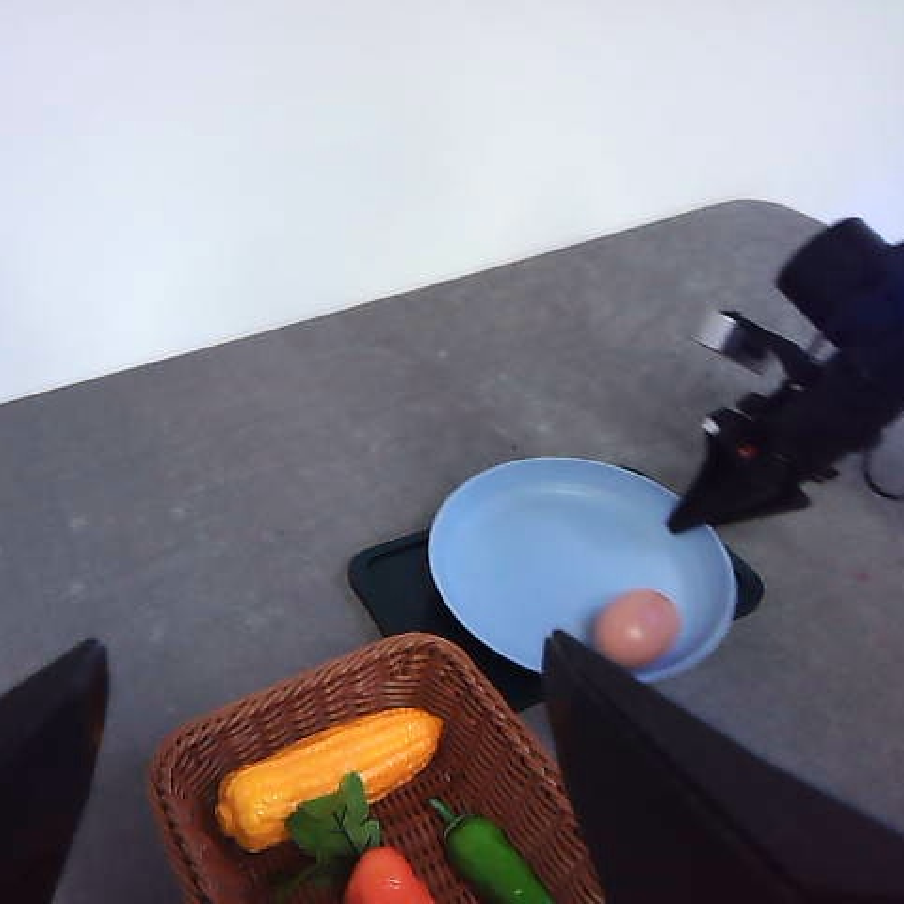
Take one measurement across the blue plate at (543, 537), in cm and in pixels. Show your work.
True size ≈ 20.9 cm
Edges: (430, 553), (732, 579)
Apparent size = √((732 − 430)² + (579 − 553)²) = 303 px
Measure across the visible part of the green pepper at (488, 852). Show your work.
True size ≈ 3.0 cm
Edges: (461, 873), (507, 839)
Apparent size = √((507 − 461)² + (873 − 839)²) = 57 px
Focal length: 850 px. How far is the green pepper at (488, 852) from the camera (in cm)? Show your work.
Distance from the camera = focal length × true size ÷ apparent size = 850 × 3.0 ÷ 57 = 44.7 cm
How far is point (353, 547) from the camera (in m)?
0.675
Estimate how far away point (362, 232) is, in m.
0.920
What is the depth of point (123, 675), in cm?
58.7
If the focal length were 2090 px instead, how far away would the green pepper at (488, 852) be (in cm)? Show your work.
Distance from the camera = focal length × true size ÷ apparent size = 2090 × 3.0 ÷ 57 = 110.0 cm
